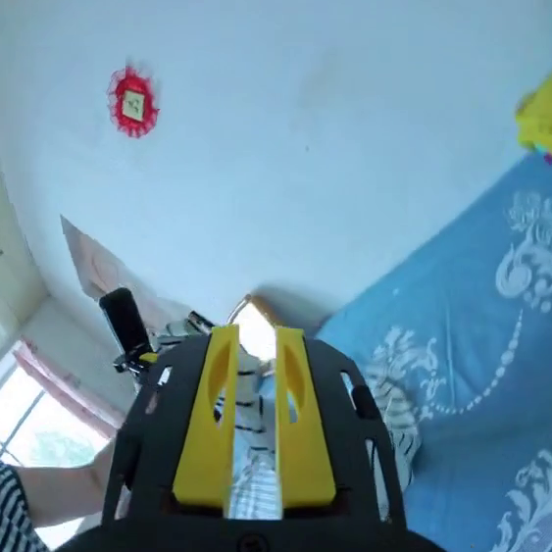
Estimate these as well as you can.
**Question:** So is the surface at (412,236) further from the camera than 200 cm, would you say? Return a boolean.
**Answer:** False

